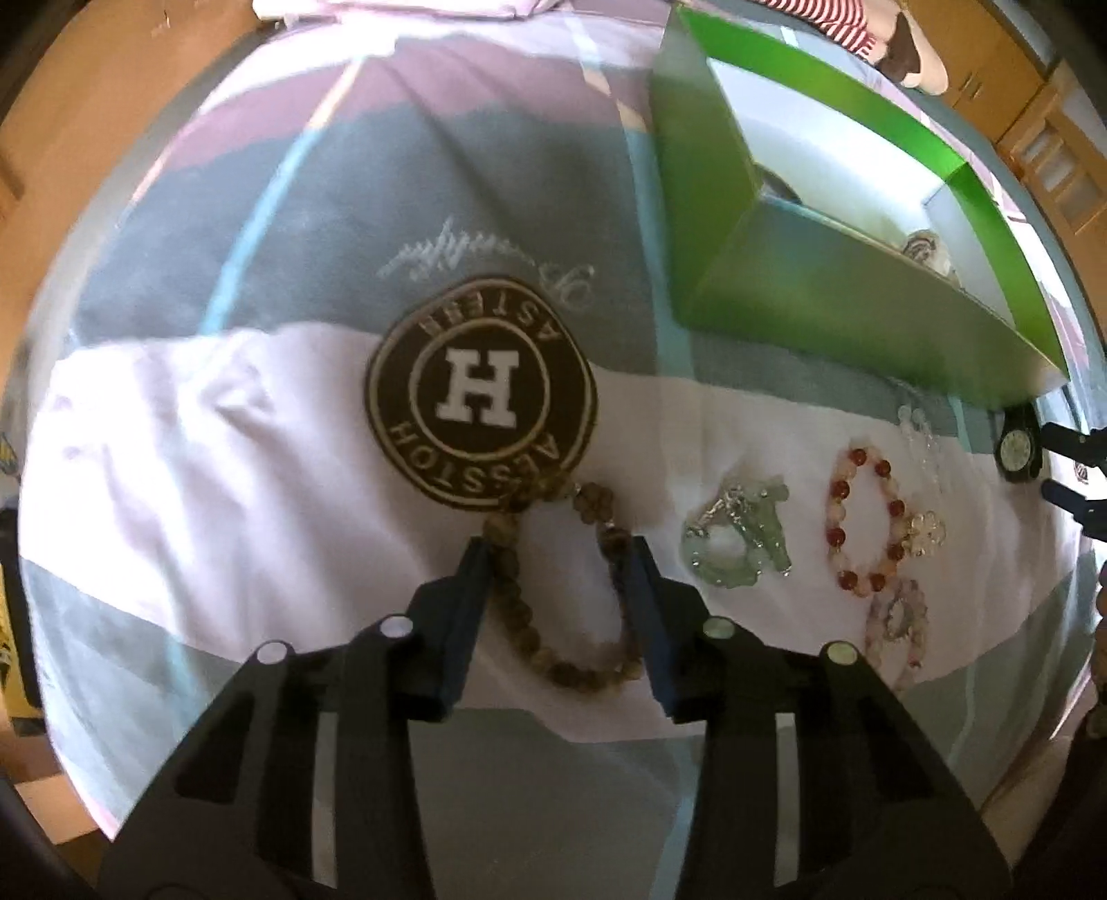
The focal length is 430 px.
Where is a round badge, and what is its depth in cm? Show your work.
Location: (478, 385)
Edges: (384, 449), (575, 344)
Span in pixels = sqrt((575 - 384)**2 + (449 - 344)**2) = 218 px
Actual span ~ 7.4 cm
Depth = focal length * actual span / span in pixels = 430 * 7.4 / 218 = 14.6 cm
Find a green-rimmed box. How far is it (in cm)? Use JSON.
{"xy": [759, 266], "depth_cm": 11.3}
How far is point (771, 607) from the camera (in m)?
0.131
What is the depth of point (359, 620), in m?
0.118
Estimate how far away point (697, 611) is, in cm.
8.4
